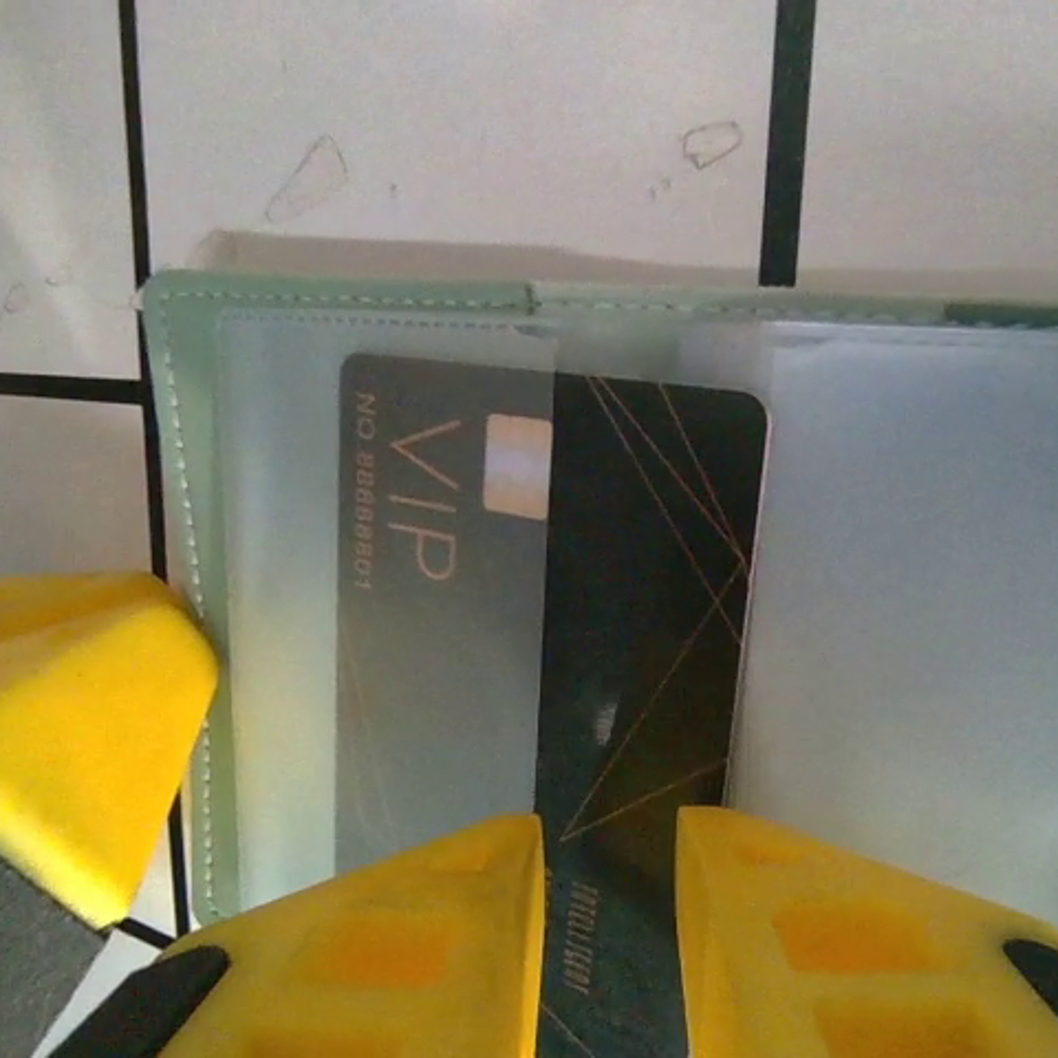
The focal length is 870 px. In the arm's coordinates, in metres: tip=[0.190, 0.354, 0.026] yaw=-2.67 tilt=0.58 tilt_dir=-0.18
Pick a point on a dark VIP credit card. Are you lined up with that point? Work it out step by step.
Dark VIP credit card: at (545, 596)
Where the gripper would land: (641, 826)
Gap right in the image ≈ -0.012 m
Gap up in the image ≈ 0.026 m
Image right, in the arm's axes = (cos(yaw), sin(yaw)) = (cos(-2.67), sin(-2.67)) = (-0.891, -0.454)
Image up, in the arm's axes = (-sin(yaw), cos(yaw)) = (0.454, -0.891)
Move = gap right · image right + gap up · image up = -0.012 · (-0.891, -0.454) + 0.026 · (0.454, -0.891) = (0.022, -0.018) m
Target = tip + move = (0.190, 0.354) + (0.022, -0.018) = (0.212, 0.336) m
Distance to move = √(0.022² + (-0.018)²) = 0.028 m
Lined up (within 0.02 m)? 0.028 ≥ 0.02, so no
